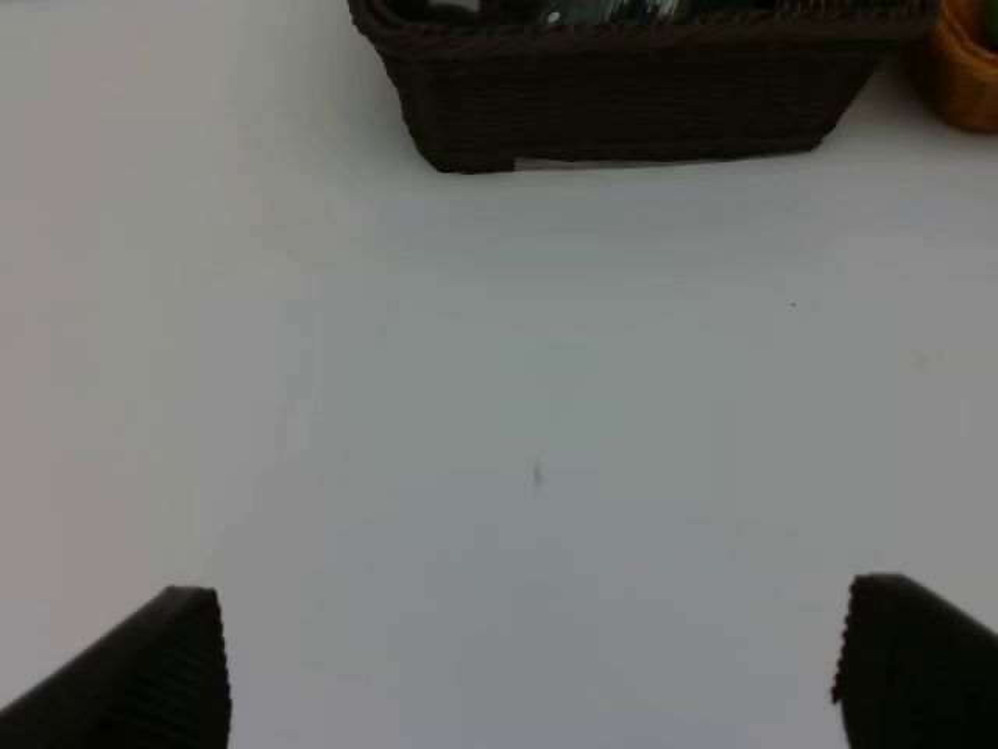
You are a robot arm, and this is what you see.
Prompt: How far ahead, along the approach direction, is the dark basket @ column 624, row 102 from the gripper fingers?
1) 419 mm
2) 234 mm
Response: 1)

Prompt: Determine whether the gripper is lined up with the dark basket @ column 624, row 102 to a tolerance of 30 mm.
1) Yes
2) No
Response: 2)

